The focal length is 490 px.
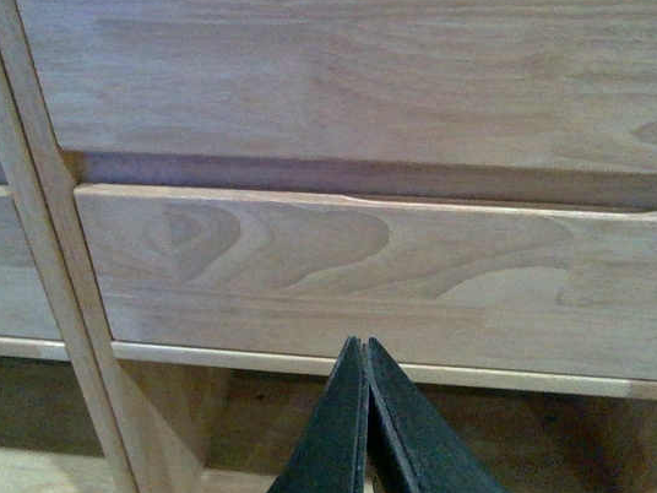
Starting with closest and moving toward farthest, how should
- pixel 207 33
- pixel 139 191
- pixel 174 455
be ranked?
pixel 207 33 < pixel 139 191 < pixel 174 455

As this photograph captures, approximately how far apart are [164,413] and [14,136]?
330mm

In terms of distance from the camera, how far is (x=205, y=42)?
255 millimetres

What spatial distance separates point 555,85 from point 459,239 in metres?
0.103

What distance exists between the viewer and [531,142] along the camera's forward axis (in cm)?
26.9

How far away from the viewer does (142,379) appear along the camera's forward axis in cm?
44.9

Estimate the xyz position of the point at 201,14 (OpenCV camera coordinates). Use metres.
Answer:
(-0.065, -0.119, 0.247)

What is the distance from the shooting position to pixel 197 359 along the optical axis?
1.254 ft

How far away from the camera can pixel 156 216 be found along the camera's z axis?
31.6cm

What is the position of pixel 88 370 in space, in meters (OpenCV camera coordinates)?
(-0.197, 0.102, 0.395)

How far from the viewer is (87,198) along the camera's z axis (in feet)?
1.026

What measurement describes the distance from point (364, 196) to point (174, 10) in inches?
5.85

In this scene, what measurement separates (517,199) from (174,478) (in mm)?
487

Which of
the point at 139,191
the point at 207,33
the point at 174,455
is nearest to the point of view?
the point at 207,33

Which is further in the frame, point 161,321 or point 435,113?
point 161,321

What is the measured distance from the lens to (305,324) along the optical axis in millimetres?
354

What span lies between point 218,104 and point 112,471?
0.385 m

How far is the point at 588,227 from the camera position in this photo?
0.296 meters

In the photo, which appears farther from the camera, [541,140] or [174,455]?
[174,455]

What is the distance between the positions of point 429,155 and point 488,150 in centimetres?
3.2

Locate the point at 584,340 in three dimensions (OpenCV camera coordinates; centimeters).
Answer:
(17.8, 6.5, 34.2)

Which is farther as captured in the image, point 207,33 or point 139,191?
point 139,191

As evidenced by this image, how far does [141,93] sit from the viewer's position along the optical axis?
0.273 meters
